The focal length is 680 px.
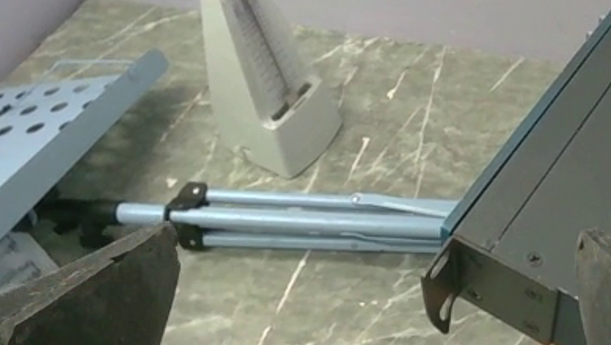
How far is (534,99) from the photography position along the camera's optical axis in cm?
69.9

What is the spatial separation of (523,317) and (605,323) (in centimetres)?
12.1

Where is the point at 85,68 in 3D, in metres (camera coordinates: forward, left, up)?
(0.903, 0.274, 0.133)

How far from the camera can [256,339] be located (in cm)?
59.2

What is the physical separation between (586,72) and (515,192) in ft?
0.229

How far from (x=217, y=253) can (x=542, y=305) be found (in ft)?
1.530

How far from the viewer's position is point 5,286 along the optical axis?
0.668 metres

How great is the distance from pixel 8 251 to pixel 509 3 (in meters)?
0.559

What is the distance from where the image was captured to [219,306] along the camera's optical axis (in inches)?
24.47

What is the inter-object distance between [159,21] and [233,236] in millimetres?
412

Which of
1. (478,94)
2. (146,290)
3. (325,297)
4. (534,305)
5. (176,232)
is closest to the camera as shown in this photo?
(146,290)

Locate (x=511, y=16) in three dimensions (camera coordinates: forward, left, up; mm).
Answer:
(713, -223, 170)

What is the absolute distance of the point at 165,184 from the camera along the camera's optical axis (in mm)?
736

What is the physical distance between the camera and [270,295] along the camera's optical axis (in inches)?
24.28

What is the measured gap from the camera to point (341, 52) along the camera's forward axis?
815 millimetres

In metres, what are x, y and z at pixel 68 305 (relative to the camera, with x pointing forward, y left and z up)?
(0.108, 0.035, -0.020)

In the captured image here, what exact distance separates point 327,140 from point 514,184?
0.477 meters

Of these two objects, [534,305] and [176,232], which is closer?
[534,305]

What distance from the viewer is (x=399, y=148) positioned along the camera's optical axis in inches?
27.35

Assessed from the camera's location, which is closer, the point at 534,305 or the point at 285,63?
the point at 534,305

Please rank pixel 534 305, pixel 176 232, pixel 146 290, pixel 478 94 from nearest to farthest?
pixel 146 290, pixel 534 305, pixel 176 232, pixel 478 94

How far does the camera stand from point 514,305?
9.29 inches

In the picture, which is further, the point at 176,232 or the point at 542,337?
the point at 176,232
